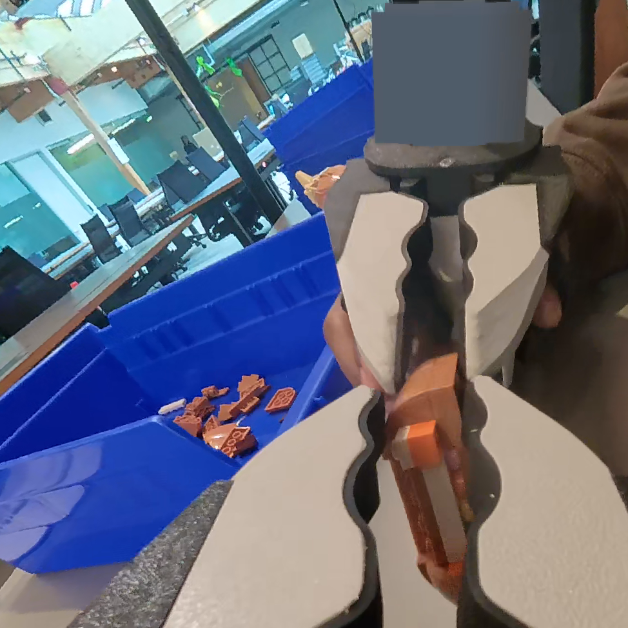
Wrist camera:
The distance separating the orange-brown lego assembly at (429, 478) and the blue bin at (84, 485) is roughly 0.219 m.
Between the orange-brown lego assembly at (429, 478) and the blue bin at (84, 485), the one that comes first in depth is the orange-brown lego assembly.
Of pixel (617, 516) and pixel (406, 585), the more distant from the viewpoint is pixel (406, 585).
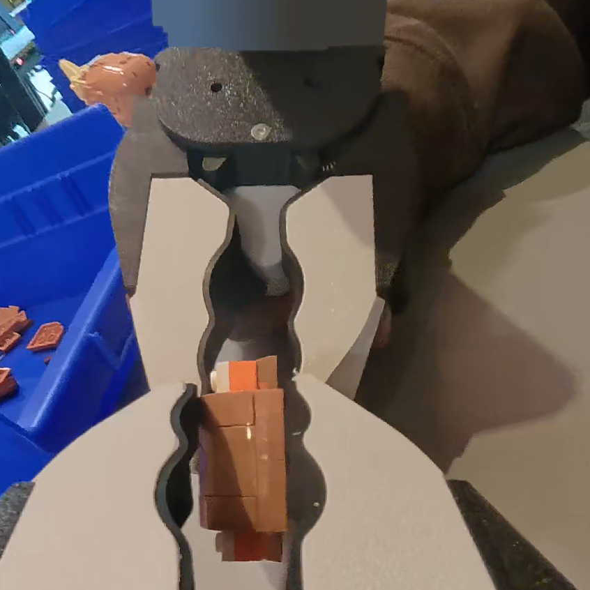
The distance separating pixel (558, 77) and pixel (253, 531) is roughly 0.283 m.
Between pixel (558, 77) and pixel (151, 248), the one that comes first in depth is pixel (151, 248).
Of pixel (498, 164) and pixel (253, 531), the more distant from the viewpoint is pixel (498, 164).
